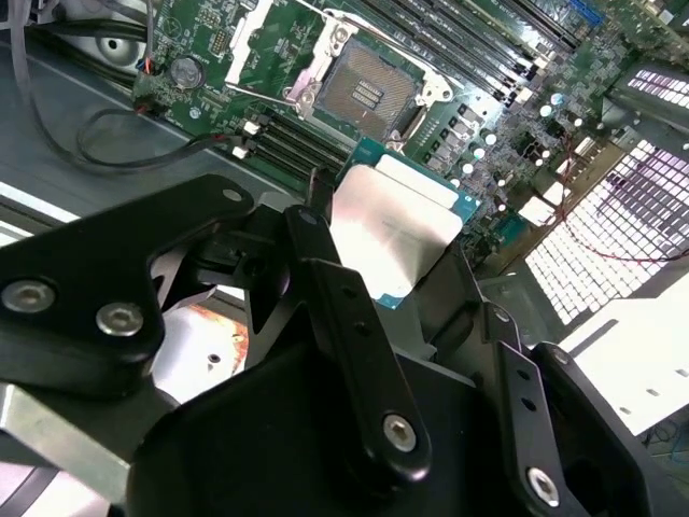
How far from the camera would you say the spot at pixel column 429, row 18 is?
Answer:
0.268 metres or so.
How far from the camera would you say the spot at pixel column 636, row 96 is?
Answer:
0.268 metres or so.
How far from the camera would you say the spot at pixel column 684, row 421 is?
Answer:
1.890 metres or so.
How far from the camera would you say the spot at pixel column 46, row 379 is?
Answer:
0.062 metres or so.
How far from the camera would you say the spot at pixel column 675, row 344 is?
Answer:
0.473 metres or so.
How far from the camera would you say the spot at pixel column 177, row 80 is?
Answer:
0.288 metres or so.
